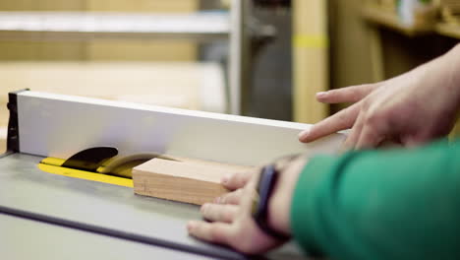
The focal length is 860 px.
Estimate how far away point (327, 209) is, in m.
0.893
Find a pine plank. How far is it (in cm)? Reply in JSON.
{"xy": [182, 179], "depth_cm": 116.6}
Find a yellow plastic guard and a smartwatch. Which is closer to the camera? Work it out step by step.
Yellow plastic guard: pixel (81, 173), depth: about 128.3 cm
Smartwatch: pixel (263, 201), depth: about 97.1 cm
Compare the depths: 97.1 < 128.3
Closer: smartwatch
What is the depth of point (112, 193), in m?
1.207
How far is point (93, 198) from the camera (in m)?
1.185
